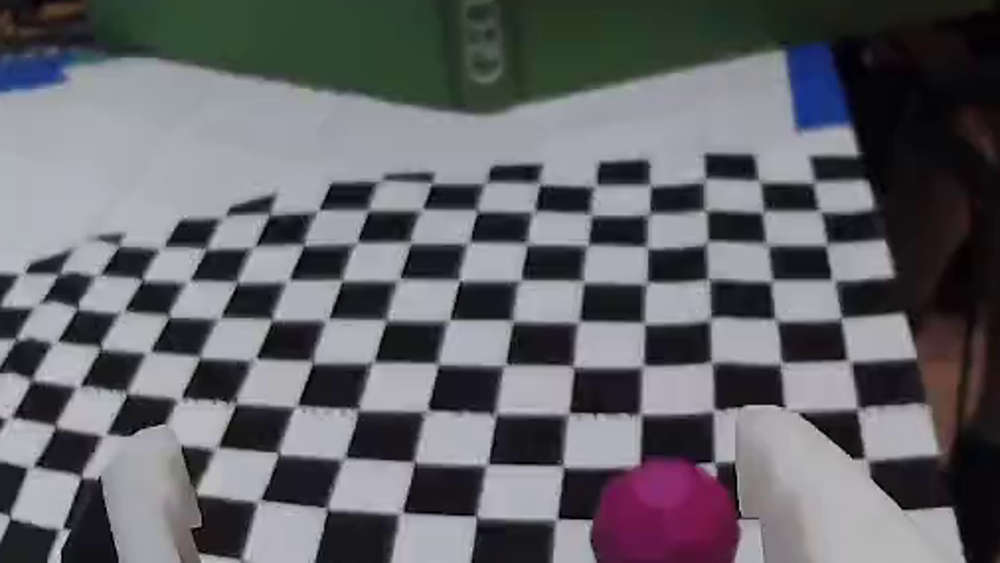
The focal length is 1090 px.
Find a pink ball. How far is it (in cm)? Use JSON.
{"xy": [668, 528], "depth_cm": 22.5}
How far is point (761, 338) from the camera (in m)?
0.322
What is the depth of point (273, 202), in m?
0.391
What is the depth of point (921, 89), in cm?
55.2
